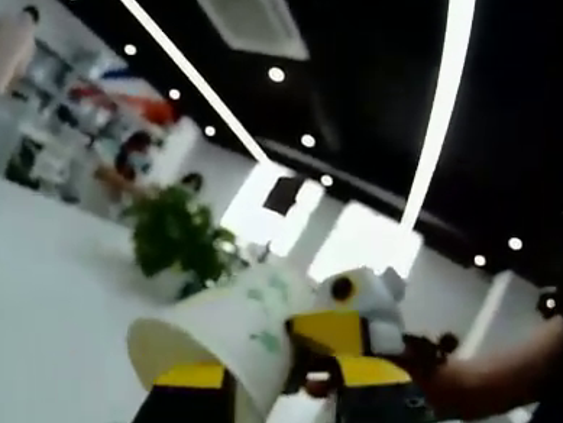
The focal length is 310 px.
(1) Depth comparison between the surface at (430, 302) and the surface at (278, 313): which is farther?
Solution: the surface at (430, 302)
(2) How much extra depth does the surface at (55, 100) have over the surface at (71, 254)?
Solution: 2.9m
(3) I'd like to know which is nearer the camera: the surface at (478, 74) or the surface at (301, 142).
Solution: the surface at (478, 74)
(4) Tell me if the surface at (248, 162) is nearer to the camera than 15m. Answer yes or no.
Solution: yes
